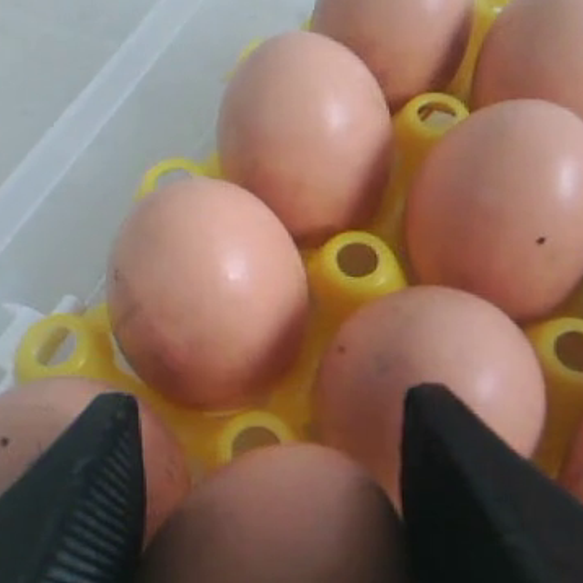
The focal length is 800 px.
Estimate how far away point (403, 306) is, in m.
0.143
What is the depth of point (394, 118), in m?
0.201
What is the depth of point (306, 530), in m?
0.079
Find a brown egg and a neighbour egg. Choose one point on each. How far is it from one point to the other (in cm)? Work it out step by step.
Brown egg: at (572, 44), depth ≈ 18.4 cm
Neighbour egg: at (303, 111), depth ≈ 17.5 cm
Offset across the image ≈ 6.4 cm
Depth offset = 18.4 − 17.5 = 0.9 cm
Distance = √(offset across the image² + depth offset²) = √(6.4² + 0.9²) = 6.5 cm
